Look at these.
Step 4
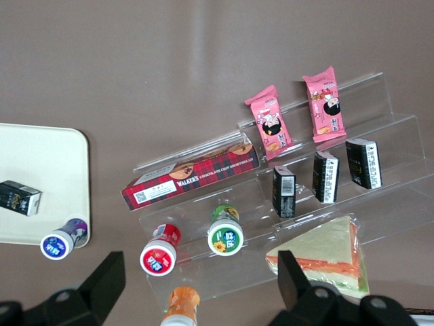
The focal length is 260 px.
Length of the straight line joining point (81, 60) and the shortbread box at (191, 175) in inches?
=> 12.8 in
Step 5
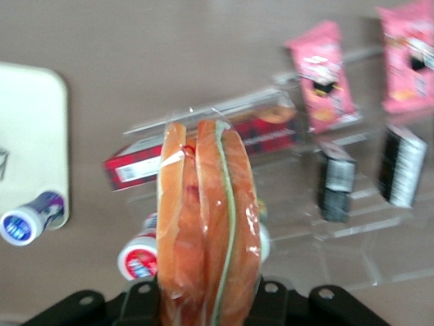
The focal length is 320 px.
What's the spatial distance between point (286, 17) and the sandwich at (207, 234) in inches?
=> 15.0 in
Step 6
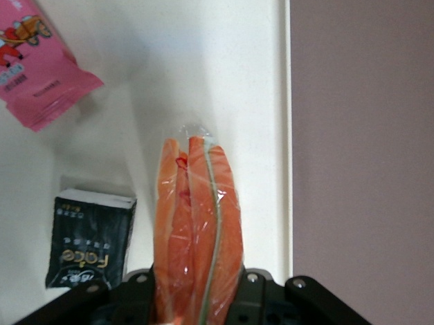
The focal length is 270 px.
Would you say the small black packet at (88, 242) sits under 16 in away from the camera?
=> yep
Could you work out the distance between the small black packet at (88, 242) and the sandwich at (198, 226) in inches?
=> 4.5 in
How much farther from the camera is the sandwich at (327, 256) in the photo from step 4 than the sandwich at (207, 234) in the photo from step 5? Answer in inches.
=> 9.2 in
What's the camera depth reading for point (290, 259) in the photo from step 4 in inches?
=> 4.9 in
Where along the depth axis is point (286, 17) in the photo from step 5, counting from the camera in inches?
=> 16.2 in
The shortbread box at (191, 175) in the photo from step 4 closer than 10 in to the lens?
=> nope
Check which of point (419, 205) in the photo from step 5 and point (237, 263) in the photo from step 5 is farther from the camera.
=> point (419, 205) in the photo from step 5
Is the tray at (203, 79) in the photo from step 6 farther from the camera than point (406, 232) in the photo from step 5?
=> nope
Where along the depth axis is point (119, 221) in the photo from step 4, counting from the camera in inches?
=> 22.8 in
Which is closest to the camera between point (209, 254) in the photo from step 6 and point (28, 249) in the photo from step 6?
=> point (209, 254) in the photo from step 6
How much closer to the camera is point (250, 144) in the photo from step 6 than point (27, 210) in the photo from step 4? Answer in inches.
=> 13.0 in
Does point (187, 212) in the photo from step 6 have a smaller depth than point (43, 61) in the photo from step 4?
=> yep
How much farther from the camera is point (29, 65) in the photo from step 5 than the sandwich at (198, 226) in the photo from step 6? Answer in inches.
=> 14.5 in
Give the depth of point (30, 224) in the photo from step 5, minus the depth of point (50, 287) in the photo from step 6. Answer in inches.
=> 11.0 in
